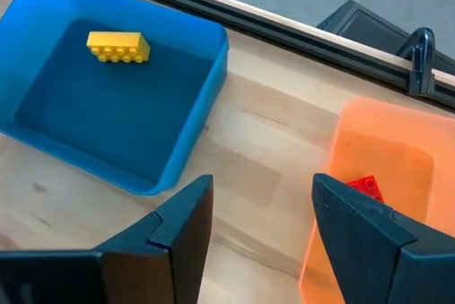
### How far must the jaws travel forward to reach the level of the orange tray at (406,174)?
18.1cm.

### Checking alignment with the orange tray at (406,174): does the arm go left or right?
Right.

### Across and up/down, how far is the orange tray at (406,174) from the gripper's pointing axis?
16.2cm right / 8.6cm down.

